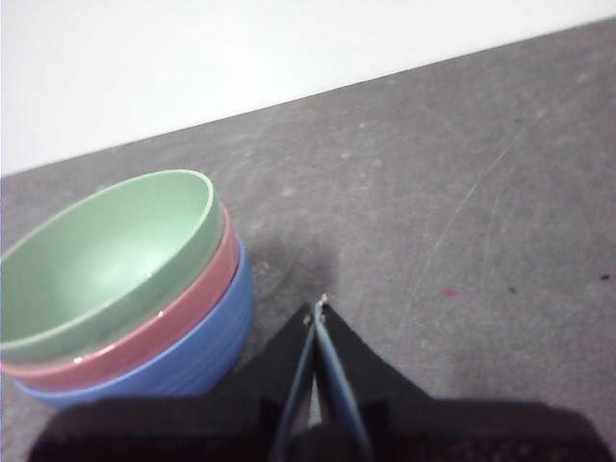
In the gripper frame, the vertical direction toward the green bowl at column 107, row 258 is down.
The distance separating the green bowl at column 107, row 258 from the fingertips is 24.0 centimetres.
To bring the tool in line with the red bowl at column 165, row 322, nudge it left.
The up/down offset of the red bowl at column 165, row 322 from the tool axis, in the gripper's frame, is 4.6 centimetres down.
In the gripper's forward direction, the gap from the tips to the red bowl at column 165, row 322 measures 6.6 centimetres.
